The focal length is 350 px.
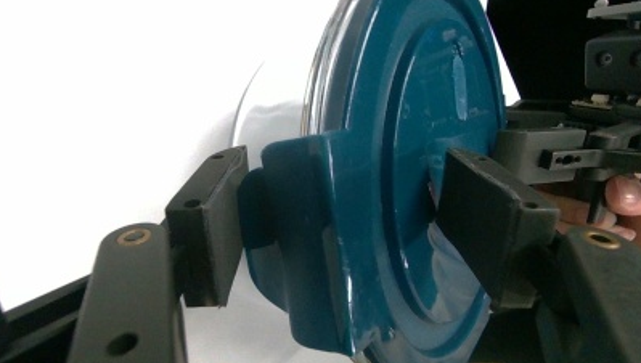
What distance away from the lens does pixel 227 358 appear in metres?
0.133

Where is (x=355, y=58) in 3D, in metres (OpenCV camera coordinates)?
(0.008, -0.029, 0.081)

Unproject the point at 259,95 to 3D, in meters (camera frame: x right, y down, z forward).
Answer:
(-0.029, -0.042, 0.169)

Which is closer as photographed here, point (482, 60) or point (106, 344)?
point (106, 344)

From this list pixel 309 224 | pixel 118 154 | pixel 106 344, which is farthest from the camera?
pixel 118 154

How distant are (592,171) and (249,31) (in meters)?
0.178

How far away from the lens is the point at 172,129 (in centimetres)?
14.0

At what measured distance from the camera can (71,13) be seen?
0.125 m

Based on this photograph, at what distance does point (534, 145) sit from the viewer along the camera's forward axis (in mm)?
146

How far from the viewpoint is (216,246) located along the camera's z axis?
0.076 meters

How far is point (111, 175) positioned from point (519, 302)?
5.04 inches

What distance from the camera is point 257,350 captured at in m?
0.142

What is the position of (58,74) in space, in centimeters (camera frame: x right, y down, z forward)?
(-8.8, -3.6, 11.8)

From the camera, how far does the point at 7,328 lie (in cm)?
5.8

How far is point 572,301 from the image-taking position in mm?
56

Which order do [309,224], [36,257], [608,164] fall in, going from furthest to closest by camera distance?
[608,164] → [36,257] → [309,224]

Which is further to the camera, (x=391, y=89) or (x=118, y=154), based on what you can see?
(x=118, y=154)

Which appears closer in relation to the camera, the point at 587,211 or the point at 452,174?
the point at 452,174

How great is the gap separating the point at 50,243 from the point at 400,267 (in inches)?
4.09

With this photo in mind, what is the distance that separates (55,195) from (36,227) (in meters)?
0.011

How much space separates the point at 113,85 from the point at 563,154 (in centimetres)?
18.2

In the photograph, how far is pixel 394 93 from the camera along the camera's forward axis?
0.090 meters

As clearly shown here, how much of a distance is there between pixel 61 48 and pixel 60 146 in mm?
36
